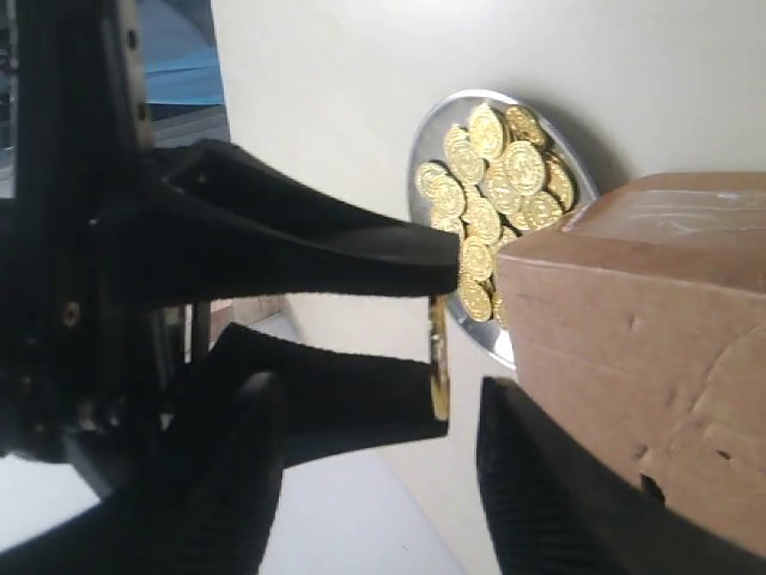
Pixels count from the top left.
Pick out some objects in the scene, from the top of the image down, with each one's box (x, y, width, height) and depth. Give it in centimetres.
- round metal plate: [407, 90, 193, 280], 43.3 cm
- brown cardboard box: [498, 174, 268, 383], 19.3 cm

